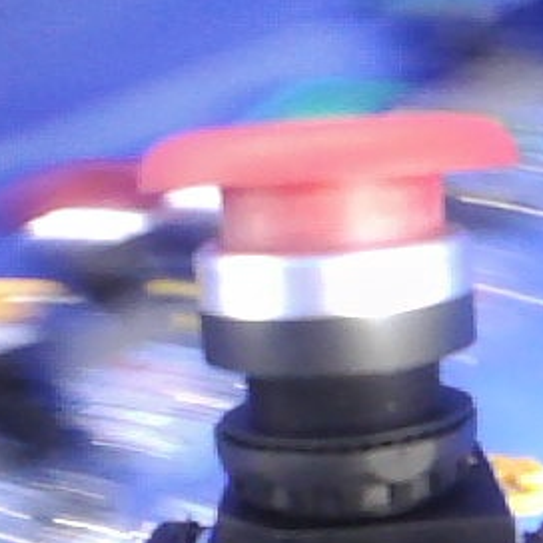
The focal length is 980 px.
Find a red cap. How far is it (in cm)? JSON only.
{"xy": [312, 182], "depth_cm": 9.7}
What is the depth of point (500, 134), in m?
0.106
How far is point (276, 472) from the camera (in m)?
0.102
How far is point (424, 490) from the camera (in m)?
0.104
